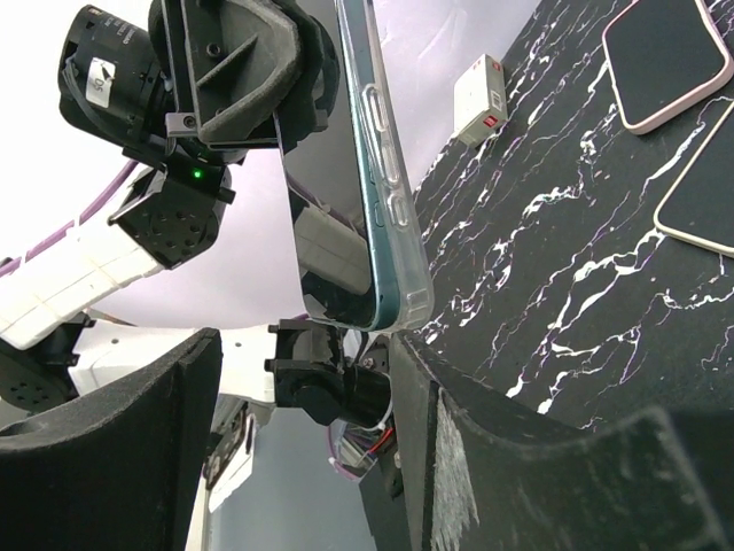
Along the camera's viewing axis, the case at x=376, y=137 is 5.4 inches out.
Looking down the gripper's axis, the fingertips are behind the phone at x=666, y=54 by 11.9 inches.
The off-center distance of the case at x=376, y=137 from the gripper centerline is 0.8 inches right.
For the fingers to line up with the phone at x=666, y=54, the hand should shift 11.0 inches right.
